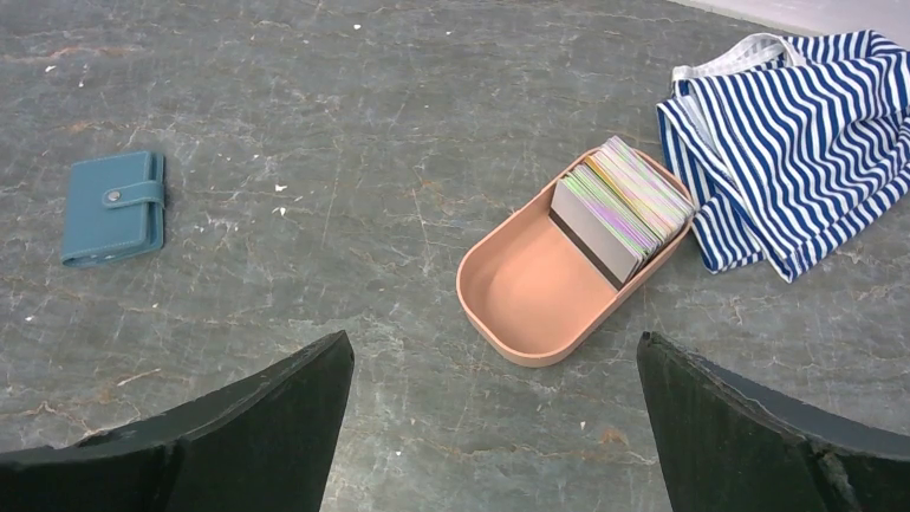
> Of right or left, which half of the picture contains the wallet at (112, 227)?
Left.
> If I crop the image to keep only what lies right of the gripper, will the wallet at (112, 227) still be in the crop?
No.
